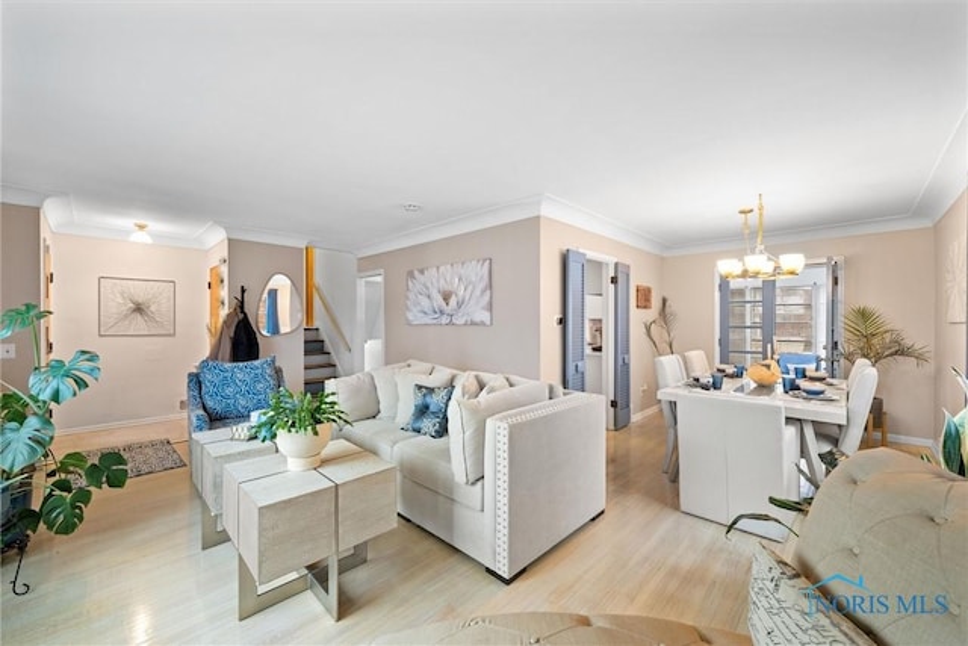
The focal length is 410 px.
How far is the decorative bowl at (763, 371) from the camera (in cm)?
320.9
